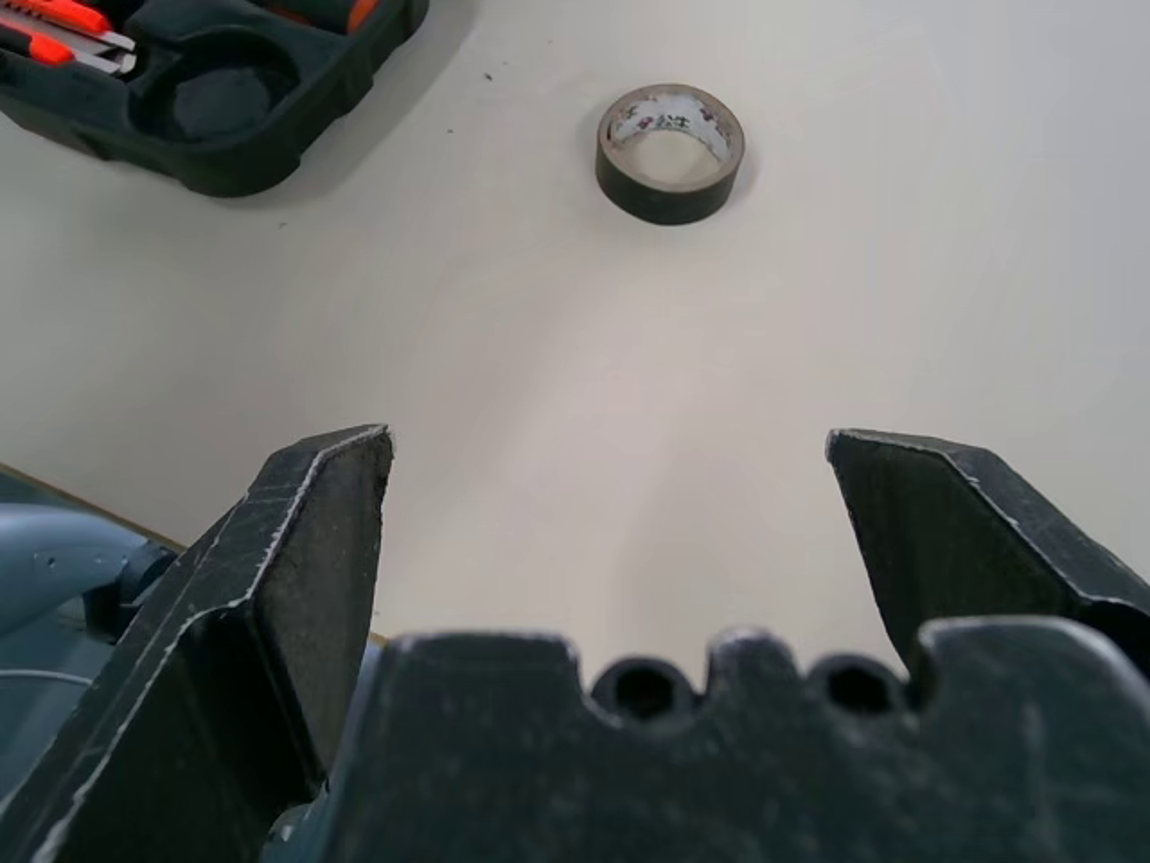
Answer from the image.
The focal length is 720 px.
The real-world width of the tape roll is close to 5.1 centimeters.
